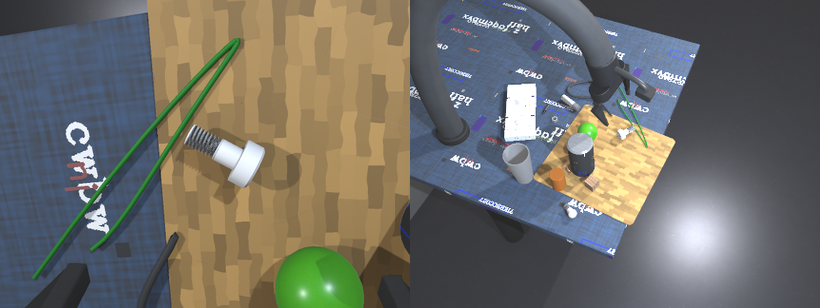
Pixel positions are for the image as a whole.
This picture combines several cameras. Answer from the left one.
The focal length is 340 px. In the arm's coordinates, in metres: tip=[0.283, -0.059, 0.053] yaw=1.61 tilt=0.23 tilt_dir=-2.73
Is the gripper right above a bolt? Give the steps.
Bolt: pixel (229, 154)
Going straight down, the gripper lands at: (250, 172)
Gap right in the image: about -0.014 m
Gap up in the image: about 0.019 m
Image right, in the arm's axes = (cos(yaw), sin(yaw)) = (cos(1.61), sin(1.61)) = (-0.039, 0.999)
Image up, in the arm's axes = (-sin(yaw), cos(yaw)) = (-0.999, -0.039)
Move = gap right * image right + gap up * image up = -0.014 * (-0.039, 0.999) + 0.019 * (-0.999, -0.039) = (-0.018, -0.015) m
New position = tip + move = (0.283, -0.059) + (-0.018, -0.015) = (0.265, -0.074) m
Length of the move = sqrt((-0.018)^2 + (-0.015)^2) = 0.023 m
Lined up (within 0.02 m)? 0.023 >= 0.02, so no
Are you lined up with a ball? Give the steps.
Ball: pixel (318, 281)
Going straight down, the gripper lands at: (250, 172)
Gap right in the image: about 0.044 m
Gap up in the image: about -0.050 m
Image right, in the arm's axes = (cos(yaw), sin(yaw)) = (cos(1.61), sin(1.61)) = (-0.039, 0.999)
Image up, in the arm's axes = (-sin(yaw), cos(yaw)) = (-0.999, -0.039)
Move = gap right * image right + gap up * image up = 0.044 * (-0.039, 0.999) + (-0.050) * (-0.999, -0.039) = (0.048, 0.046) m
New position = tip + move = (0.283, -0.059) + (0.048, 0.046) = (0.331, -0.013) m
Length of the move = sqrt(0.048^2 + 0.046^2) = 0.066 m
Lined up (within 0.02 m)? 0.066 >= 0.02, so no
